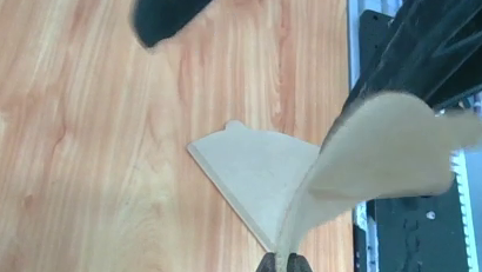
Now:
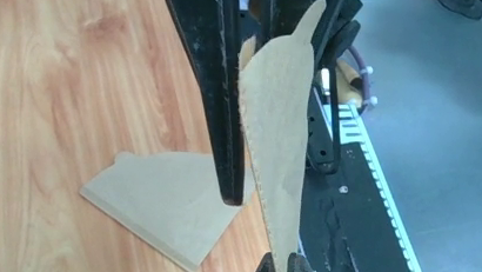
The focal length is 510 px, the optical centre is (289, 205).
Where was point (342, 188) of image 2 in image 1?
[430, 214]
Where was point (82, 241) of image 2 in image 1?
[179, 195]
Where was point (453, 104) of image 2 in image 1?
out of view
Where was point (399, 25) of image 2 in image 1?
out of view
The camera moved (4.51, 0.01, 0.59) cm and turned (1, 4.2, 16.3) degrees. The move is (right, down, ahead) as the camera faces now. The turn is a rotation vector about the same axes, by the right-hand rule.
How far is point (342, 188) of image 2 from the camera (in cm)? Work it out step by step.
Same point in image 1: (430, 214)
Lens distortion: small
With the camera's turn undone = (430, 214) rotated by (-1, -4.2, -16.3) degrees = (389, 189)
Shift in x = 389 - 342 = 47 px
Pixels from centre = 389 - 289 = 100 px
Depth = (focal length * move right - pixels from centre * move ahead) / shift = (510 * 4.51 - 100 * 0.59) / 47 = (2300.1 - 59) / 47 = 2241.1 / 47 = 47.7 cm
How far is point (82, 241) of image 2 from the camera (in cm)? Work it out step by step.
Same point in image 1: (179, 195)
Lens distortion: small
With the camera's turn undone = (179, 195) rotated by (-1, -4.2, -16.3) degrees = (143, 241)
Shift in x = 143 - 82 = 61 px
Pixels from centre = 143 - 289 = -146 px
Depth = (focal length * move right - pixels from centre * move ahead) / shift = (510 * 4.51 - (-146) * 0.59) / 61 = (2300.1 - (-86.14)) / 61 = 2386.24 / 61 = 39.1 cm
